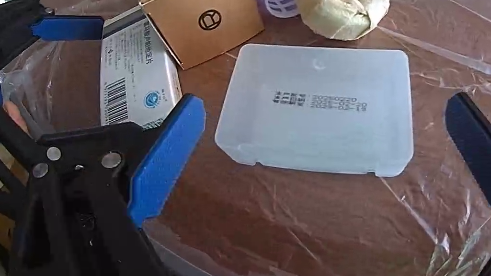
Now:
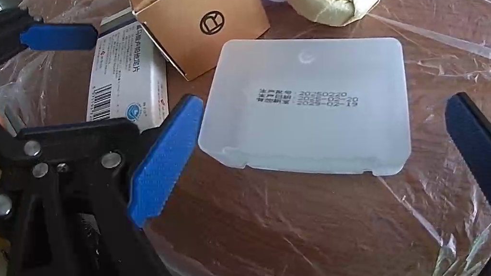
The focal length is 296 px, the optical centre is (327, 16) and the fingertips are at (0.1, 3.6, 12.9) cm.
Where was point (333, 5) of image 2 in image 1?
[352, 20]
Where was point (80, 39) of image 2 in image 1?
[89, 30]
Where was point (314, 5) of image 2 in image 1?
[335, 23]
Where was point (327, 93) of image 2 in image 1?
[339, 98]
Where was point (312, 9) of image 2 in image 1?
[332, 26]
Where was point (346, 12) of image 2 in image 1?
[362, 25]
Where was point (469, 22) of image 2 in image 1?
[469, 38]
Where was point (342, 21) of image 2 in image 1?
[357, 35]
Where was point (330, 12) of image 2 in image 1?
[348, 27]
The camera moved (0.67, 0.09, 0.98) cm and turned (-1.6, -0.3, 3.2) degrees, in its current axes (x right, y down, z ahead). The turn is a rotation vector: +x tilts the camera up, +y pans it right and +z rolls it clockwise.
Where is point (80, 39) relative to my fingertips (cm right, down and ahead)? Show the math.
Same point in image 1: (89, 30)
Lens distortion: too large to triangulate
Depth ≈ 14.5 cm
Right of the camera ≈ -16.5 cm
Down from the camera ≈ 1.5 cm
Offset = (right, down, depth) - fingertips = (-16.5, 1.5, 14.5) - (0.1, 3.6, 12.9) = (-16.6, -2.1, 1.6) cm
Between the fingers? no
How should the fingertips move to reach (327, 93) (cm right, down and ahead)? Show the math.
Same point in image 1: (339, 98)
Lens distortion: small
With the camera's turn undone = (339, 98) rotated by (1.6, 0.3, -3.2) degrees = (345, 88)
Disparity in x = 345 - 327 = 18 px
Pixels from centre = 345 - 327 = 18 px
Depth = (focal length × move right - pixels from centre × move ahead) / disparity = (296 × 0.67 - 18 × 0.98) / 18 = (198.32 - 17.64) / 18 = 180.68 / 18 = 10.0 cm
Right of the camera = (x - centre x) × depth / focal length = (327 - 327) × 10.0 / 296 = 0.0 cm
Down from the camera = (y - centre y) × depth / focal length = (93 - 16) × 10.0 / 296 = 2.6 cm
Offset = (right, down, depth) - fingertips = (0.0, 2.6, 10.0) - (0.1, 3.6, 12.9) = (-0.1, -1.0, -2.9) cm
Between the fingers? maybe
